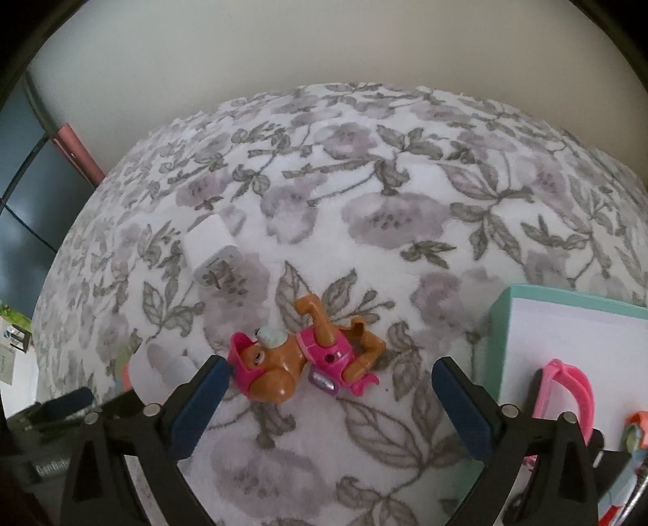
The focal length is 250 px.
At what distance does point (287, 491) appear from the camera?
106mm

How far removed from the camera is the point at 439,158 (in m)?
0.19

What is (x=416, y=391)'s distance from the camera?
0.395 ft

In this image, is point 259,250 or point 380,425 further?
point 259,250

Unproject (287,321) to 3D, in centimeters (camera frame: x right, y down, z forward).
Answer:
(-2.6, 2.3, 15.3)

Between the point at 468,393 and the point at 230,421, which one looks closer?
the point at 468,393

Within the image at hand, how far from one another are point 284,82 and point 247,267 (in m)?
0.42

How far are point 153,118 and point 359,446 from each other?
910 mm

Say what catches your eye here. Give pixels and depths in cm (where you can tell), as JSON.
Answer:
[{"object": "tray", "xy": [503, 323], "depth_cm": 10.1}, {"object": "bracelet", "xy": [566, 384]}]

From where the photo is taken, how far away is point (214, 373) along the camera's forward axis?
0.09 m

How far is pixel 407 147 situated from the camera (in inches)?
7.98

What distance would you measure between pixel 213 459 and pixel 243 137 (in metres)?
0.35

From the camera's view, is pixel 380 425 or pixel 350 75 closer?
pixel 380 425

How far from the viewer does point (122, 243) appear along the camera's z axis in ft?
0.79

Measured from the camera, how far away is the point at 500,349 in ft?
0.32

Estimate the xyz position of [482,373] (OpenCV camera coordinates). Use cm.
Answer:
(8.7, 5.0, 11.5)

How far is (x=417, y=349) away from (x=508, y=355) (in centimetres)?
5.7

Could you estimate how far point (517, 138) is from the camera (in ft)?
0.63
